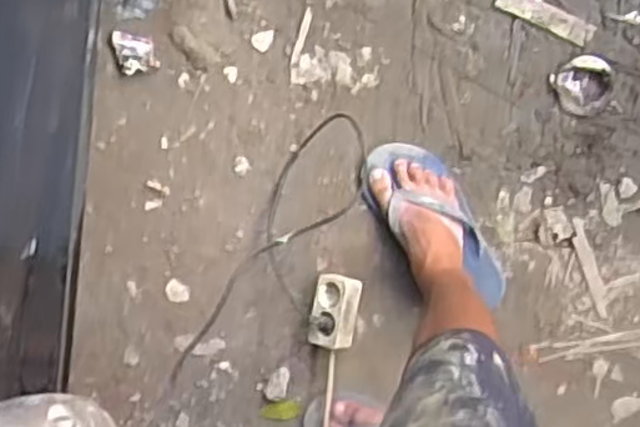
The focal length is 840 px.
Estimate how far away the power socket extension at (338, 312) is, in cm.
124.4
